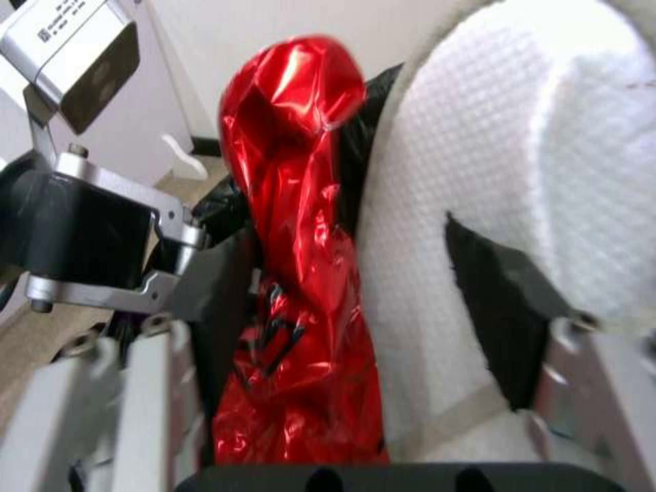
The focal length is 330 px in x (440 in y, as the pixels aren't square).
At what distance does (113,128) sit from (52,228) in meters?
0.969

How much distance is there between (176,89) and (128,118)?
0.613 feet

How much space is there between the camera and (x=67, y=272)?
11.6 cm

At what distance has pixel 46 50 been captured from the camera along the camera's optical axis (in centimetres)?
12.4

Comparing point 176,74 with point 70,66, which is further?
point 176,74

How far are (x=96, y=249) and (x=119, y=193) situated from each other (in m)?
0.017

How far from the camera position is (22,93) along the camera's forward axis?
120 mm

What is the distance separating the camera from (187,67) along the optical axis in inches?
40.23

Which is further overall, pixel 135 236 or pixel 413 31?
pixel 413 31

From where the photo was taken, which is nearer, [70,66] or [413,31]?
[70,66]

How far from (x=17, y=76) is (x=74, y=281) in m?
0.060

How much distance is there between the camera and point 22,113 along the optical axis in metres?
0.118

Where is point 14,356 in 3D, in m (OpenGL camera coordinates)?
(-0.648, -0.167, -0.684)

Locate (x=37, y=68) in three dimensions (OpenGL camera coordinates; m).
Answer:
(-0.108, 0.050, -0.123)

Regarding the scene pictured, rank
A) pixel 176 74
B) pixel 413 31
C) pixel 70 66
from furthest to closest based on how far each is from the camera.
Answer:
pixel 176 74 > pixel 413 31 > pixel 70 66

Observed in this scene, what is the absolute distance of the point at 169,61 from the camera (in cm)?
104.3

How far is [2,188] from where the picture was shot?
11.7 cm

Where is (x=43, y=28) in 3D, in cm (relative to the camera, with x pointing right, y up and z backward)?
(-10.7, 6.2, -12.4)

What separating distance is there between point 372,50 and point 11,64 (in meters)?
0.699

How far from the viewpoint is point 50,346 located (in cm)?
69.1

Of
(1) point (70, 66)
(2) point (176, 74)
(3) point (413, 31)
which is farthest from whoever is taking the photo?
(2) point (176, 74)

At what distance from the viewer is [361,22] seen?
27.90 inches
